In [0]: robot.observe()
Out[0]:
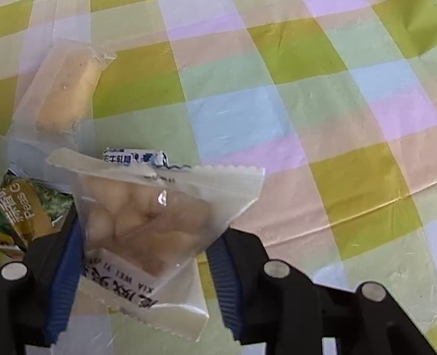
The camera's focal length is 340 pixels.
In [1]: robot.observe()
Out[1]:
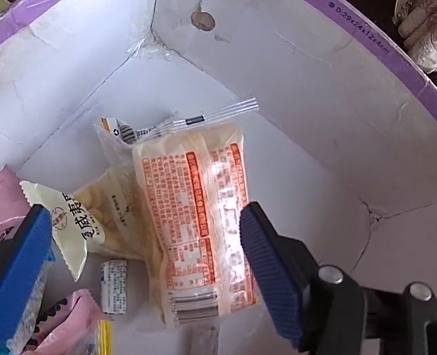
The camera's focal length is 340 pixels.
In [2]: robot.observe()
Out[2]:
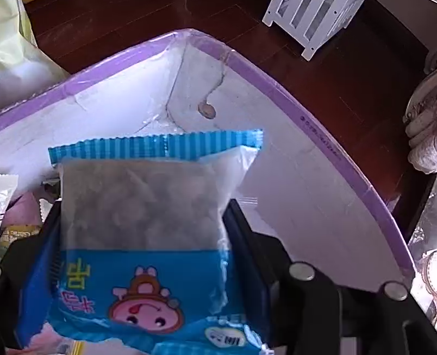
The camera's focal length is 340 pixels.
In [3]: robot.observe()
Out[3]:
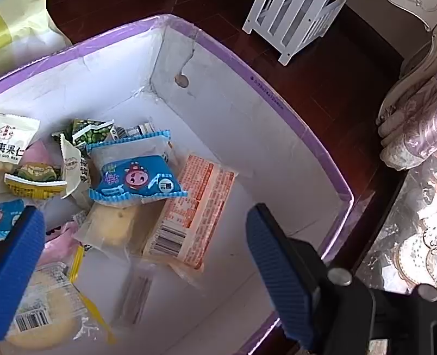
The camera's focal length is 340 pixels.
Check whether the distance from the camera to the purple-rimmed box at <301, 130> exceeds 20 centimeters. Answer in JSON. {"result": true}
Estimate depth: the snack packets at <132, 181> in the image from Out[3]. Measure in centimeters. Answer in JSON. {"result_cm": 26.3}
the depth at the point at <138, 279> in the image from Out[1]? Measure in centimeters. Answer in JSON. {"result_cm": 20.0}
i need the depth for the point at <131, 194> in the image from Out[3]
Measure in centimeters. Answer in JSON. {"result_cm": 26.2}
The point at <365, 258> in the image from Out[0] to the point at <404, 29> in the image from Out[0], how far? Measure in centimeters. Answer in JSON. {"result_cm": 18.1}
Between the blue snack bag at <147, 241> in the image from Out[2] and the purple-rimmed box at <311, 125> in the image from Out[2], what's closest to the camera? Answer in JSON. {"result": "blue snack bag"}
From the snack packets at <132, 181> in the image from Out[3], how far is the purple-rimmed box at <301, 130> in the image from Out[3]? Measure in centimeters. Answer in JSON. {"result_cm": 14.9}
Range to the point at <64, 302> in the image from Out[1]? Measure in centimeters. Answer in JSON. {"result_cm": 17.0}
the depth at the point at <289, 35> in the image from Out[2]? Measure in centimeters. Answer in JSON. {"result_cm": 112.0}
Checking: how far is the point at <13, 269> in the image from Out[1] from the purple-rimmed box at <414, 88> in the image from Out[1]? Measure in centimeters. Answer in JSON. {"result_cm": 19.4}
